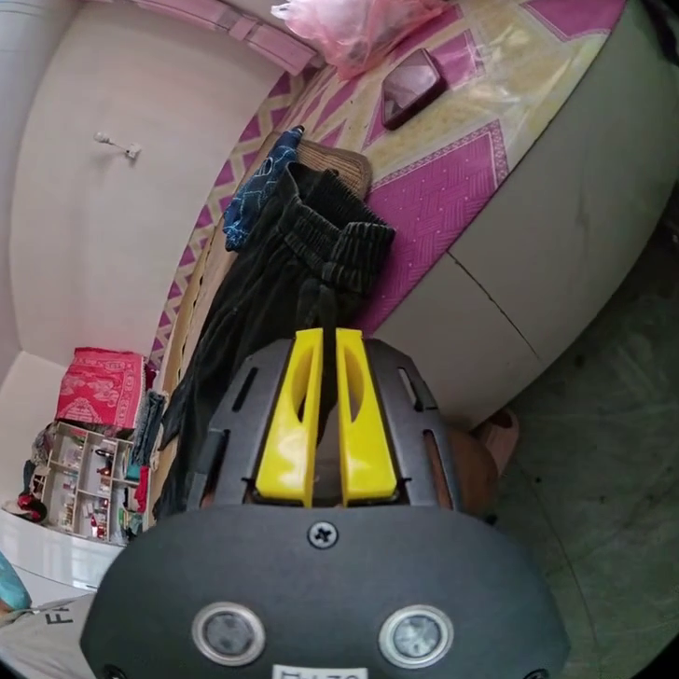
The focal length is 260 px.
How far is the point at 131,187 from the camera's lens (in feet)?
5.708

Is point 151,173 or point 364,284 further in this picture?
point 151,173

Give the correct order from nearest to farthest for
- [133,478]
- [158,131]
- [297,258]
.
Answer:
[297,258], [158,131], [133,478]

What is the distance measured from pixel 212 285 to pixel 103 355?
3.005m

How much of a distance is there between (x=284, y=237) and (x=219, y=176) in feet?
7.600

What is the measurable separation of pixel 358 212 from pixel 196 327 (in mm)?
1066

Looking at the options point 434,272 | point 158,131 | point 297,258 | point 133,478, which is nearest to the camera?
point 434,272

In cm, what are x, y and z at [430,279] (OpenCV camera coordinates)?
(8.9, -5.8, 24.5)

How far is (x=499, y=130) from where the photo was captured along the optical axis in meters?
0.179

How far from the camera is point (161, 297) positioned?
259.8cm

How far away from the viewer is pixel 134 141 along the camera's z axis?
1.478m

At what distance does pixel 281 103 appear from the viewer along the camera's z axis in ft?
5.557

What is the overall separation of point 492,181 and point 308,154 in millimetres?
555

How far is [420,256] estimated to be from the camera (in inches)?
9.38

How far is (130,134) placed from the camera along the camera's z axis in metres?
1.416

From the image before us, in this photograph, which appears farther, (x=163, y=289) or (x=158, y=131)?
(x=163, y=289)

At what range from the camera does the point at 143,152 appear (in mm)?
1583

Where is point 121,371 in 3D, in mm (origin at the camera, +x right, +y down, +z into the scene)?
(-2814, 435, 2719)

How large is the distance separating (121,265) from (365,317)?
122.57 inches

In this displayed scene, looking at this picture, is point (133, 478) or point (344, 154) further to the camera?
point (133, 478)

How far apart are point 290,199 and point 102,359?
3.778m

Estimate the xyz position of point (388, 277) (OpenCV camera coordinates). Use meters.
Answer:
(0.050, -0.063, 0.264)

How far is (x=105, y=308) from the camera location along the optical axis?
238.7 centimetres
